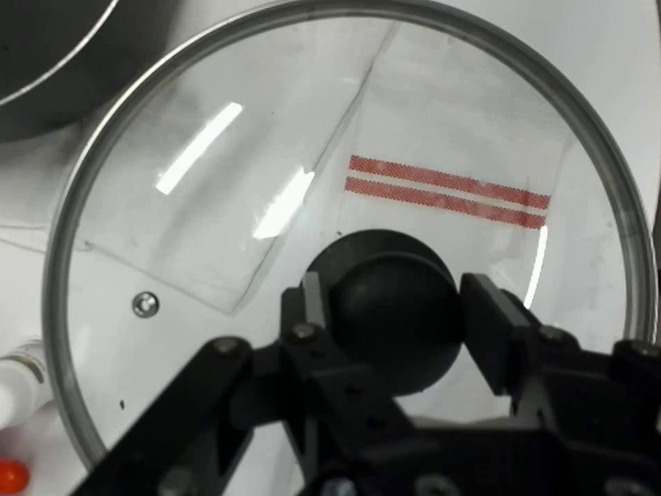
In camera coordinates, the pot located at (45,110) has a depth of 24.9 cm.
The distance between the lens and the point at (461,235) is 35.7 cm.
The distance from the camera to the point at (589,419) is 9.3 cm.
